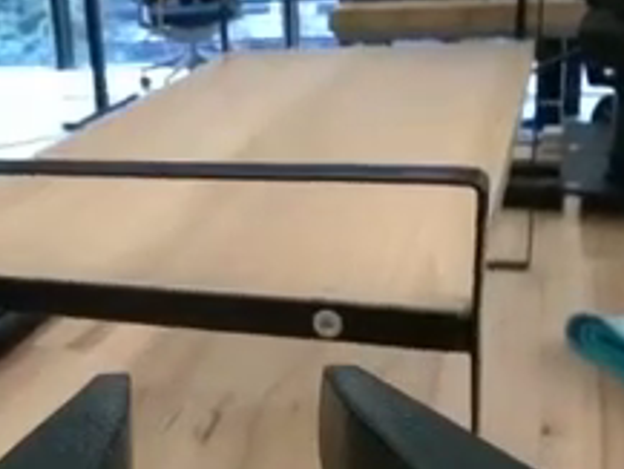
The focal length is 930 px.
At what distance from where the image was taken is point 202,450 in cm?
44.8

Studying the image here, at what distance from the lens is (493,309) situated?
0.59 meters

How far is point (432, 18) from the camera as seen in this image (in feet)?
6.53

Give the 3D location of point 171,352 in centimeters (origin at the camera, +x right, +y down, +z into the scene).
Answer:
(-8.5, 7.0, 54.7)

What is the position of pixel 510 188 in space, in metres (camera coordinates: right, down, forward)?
(0.151, -0.036, 0.780)

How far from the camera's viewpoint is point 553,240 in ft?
2.31

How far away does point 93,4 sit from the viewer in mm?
4445

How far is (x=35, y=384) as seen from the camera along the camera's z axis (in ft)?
1.67

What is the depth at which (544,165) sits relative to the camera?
801mm

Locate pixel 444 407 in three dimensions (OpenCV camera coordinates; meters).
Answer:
(0.064, 0.087, 0.487)

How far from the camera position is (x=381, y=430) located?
89 mm

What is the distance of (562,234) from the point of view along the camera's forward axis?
2.349 feet
